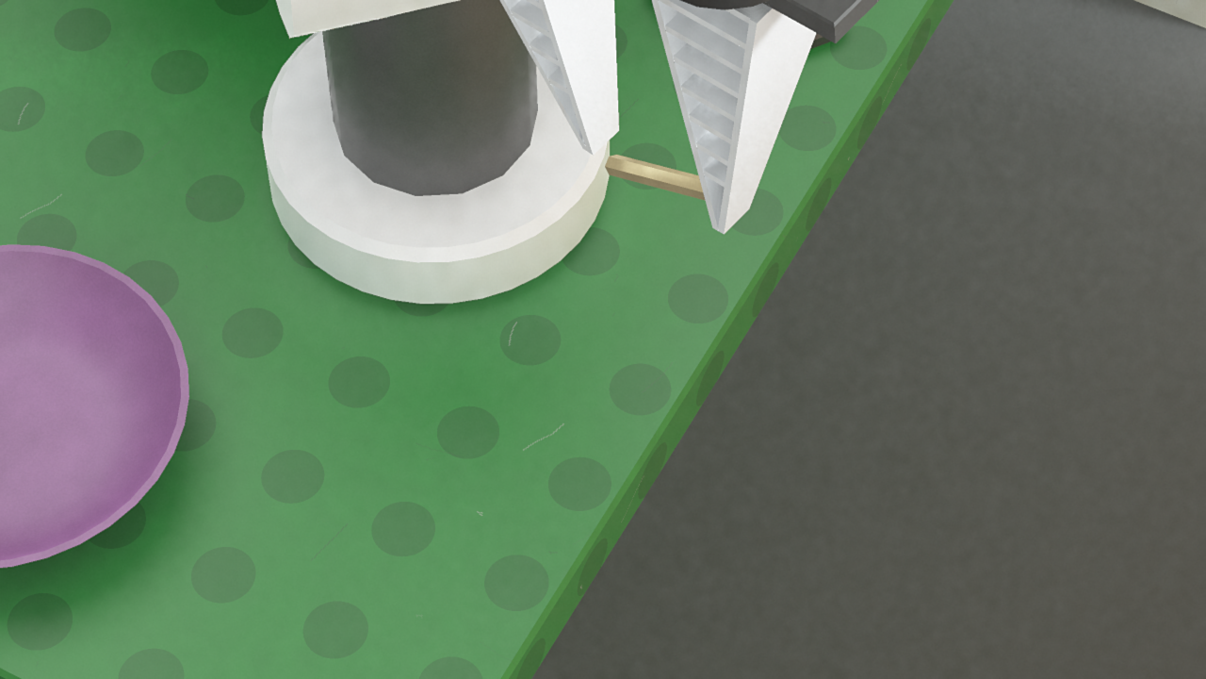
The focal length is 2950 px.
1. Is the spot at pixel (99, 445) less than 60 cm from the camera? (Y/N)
N
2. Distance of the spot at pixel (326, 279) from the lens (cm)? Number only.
114.7
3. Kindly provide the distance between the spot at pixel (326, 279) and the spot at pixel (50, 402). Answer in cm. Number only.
11.7
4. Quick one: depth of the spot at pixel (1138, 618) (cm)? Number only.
177.2
